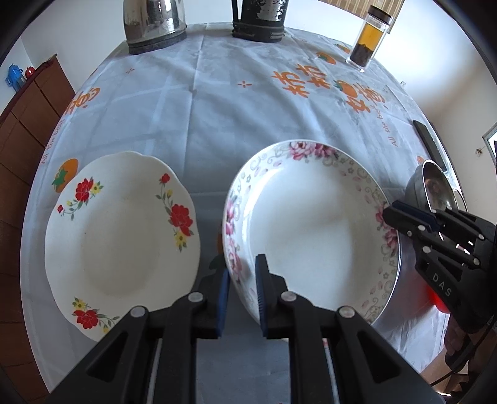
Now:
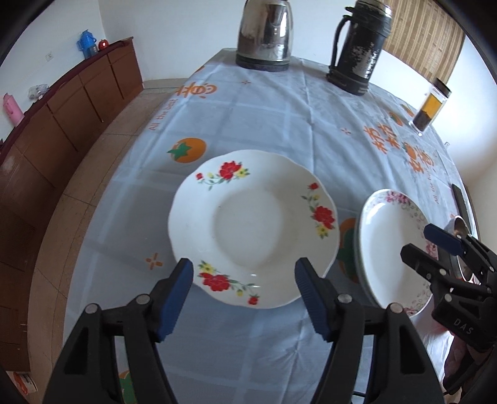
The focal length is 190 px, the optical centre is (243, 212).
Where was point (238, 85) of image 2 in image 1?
[121, 78]
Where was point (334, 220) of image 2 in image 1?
[191, 221]
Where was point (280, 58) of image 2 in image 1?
[171, 31]
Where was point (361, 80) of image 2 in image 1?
[271, 24]
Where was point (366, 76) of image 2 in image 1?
[276, 19]
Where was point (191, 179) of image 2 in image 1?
[55, 214]
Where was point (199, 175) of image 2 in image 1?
[60, 207]
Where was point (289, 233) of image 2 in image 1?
[150, 247]
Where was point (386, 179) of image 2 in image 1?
[308, 129]
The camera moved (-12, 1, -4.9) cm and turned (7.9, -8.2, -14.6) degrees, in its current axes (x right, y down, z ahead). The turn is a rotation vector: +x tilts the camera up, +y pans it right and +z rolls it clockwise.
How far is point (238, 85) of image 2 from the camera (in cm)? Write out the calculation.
In image 1: (121, 78)
Lens distortion: too large to triangulate
Depth ~ 35.6 cm
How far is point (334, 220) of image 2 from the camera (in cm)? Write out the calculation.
In image 1: (191, 221)
Lens distortion: too large to triangulate
Depth ~ 19.0 cm
